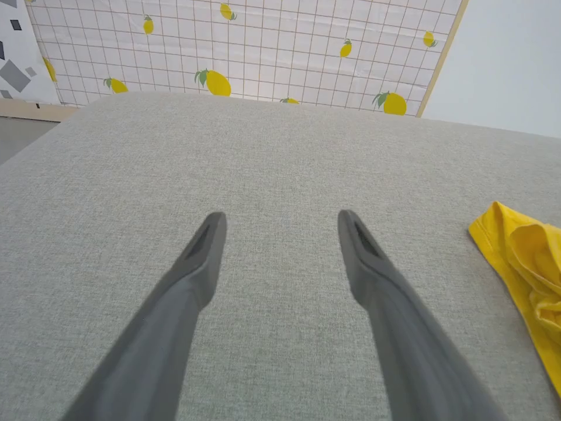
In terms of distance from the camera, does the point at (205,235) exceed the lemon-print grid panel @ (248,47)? No
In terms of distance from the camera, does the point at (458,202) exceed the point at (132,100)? No
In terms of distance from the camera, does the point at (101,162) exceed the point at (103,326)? Yes
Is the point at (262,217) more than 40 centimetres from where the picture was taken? No
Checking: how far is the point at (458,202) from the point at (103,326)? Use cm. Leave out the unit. 31
